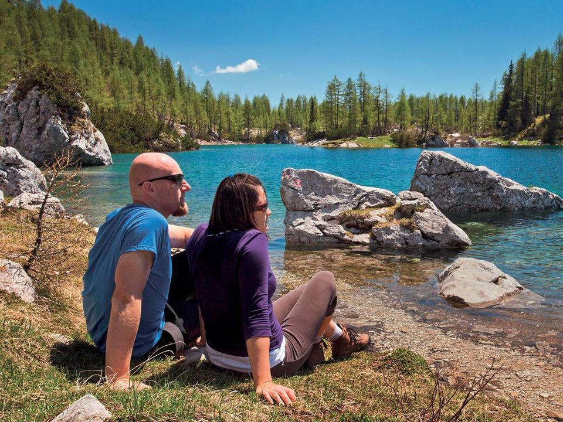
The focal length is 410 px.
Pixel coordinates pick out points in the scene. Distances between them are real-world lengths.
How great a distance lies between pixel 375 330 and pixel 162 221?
4.22 m

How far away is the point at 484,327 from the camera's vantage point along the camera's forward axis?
6422 mm

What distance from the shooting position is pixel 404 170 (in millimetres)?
41969

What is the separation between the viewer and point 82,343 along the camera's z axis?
13.4ft

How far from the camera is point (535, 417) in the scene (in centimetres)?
388

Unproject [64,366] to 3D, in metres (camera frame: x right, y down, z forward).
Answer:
(-1.93, 1.38, 3.64)

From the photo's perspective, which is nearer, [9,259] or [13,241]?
[9,259]

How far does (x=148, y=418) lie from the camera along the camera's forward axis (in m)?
2.40

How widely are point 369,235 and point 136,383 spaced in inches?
423

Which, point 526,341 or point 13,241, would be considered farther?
point 13,241

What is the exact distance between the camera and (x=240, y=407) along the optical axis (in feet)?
9.07

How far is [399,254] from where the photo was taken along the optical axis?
1192 cm

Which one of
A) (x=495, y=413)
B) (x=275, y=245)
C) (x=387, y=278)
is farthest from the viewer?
(x=275, y=245)

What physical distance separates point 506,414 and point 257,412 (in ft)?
8.10

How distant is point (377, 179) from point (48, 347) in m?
32.3

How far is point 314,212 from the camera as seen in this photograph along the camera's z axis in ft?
47.6

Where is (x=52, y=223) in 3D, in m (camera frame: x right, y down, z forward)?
(-3.65, 0.19, 6.54)

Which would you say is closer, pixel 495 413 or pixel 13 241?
pixel 495 413

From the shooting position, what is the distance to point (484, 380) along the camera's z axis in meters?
4.59

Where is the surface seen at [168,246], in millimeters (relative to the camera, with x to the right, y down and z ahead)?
(-940, 295, 3416)

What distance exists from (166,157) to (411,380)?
3410 mm

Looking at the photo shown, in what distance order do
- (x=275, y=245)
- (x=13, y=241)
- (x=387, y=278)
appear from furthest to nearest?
(x=275, y=245) > (x=387, y=278) > (x=13, y=241)

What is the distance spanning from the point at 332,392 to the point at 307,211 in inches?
439
